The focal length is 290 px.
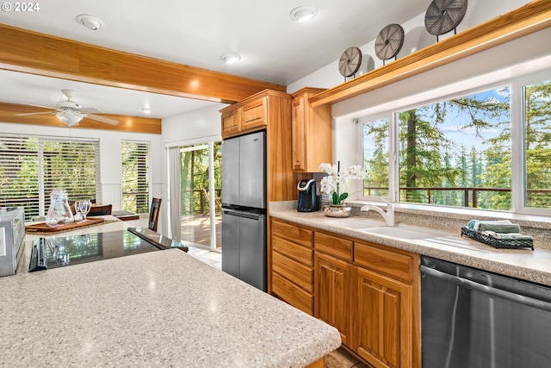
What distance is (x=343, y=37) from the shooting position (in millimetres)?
2549

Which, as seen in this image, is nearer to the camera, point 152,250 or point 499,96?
point 152,250

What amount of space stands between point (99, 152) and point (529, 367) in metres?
6.08

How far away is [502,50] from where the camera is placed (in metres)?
1.67

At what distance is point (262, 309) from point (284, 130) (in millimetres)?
2547

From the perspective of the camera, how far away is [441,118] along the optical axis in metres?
3.01

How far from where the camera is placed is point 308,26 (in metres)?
2.38

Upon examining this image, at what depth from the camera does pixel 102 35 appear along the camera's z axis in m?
2.48

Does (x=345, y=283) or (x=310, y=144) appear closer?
(x=345, y=283)

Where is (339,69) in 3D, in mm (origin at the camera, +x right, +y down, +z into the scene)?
(595, -1062, 2730)

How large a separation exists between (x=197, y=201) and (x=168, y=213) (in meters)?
0.81

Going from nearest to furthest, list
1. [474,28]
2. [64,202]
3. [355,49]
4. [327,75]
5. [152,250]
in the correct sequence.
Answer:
[152,250] < [474,28] < [64,202] < [355,49] < [327,75]

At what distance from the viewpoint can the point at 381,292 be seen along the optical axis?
5.79 feet

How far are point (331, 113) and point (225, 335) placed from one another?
2.74m

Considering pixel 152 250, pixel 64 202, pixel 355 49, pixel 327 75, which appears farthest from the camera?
pixel 327 75

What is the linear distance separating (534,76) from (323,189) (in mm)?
1594

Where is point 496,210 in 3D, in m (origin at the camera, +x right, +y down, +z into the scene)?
(1.50, 0.18, 2.00)

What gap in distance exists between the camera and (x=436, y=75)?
202 cm

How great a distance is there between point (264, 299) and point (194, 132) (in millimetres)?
4834

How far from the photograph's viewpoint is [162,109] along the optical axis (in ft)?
17.2

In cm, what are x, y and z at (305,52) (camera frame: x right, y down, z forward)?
(29, -127, 284)

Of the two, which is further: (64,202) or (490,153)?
(490,153)

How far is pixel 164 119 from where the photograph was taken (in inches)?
235
